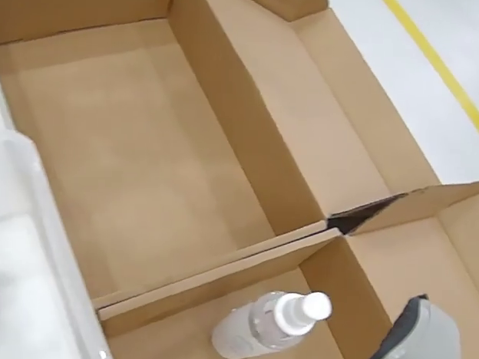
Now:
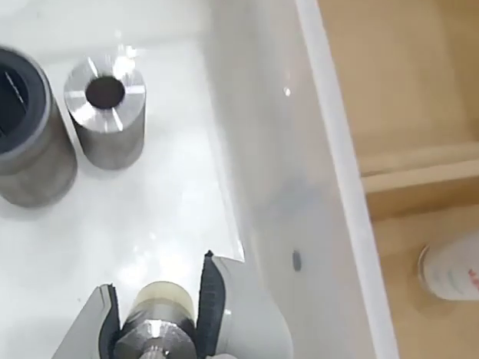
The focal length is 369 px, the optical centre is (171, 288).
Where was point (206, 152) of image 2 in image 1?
[43, 289]
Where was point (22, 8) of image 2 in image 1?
out of view
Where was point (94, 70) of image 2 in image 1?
out of view
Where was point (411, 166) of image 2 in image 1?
[154, 287]
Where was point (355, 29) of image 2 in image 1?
[141, 186]
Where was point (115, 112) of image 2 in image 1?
out of view
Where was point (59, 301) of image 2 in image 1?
out of view
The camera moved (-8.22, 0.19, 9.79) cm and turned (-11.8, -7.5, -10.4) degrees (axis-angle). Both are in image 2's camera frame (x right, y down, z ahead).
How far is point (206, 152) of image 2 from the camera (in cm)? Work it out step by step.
In image 1: (43, 289)
Lens distortion: small
With the camera's turn undone = (43, 289) rotated by (11.8, 7.5, 10.4) degrees = (101, 195)
Disparity in x = 101 - 206 = -105 px
Pixels from centre = 101 - 171 = -70 px
Depth = (focal length · move right - pixels from centre · move ahead) / disparity = (369 · (-8.22) - (-70) · 9.79) / (-105) = (-3033.18 - (-685.3)) / (-105) = -2347.88 / (-105) = 22.4 cm
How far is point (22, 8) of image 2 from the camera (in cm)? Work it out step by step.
In image 1: out of view, so can't triangulate
Depth ≈ 18.0 cm
